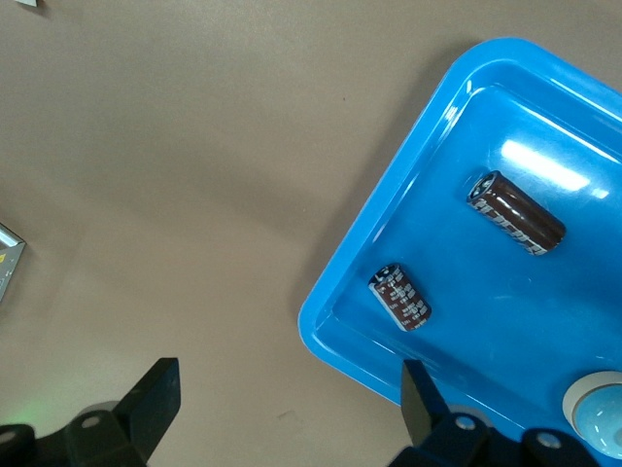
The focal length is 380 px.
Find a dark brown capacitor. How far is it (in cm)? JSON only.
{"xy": [496, 197], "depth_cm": 24.9}
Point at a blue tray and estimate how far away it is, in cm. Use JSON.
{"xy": [521, 325], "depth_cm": 30.2}
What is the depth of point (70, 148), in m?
0.328
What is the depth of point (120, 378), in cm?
39.7
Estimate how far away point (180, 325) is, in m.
0.363
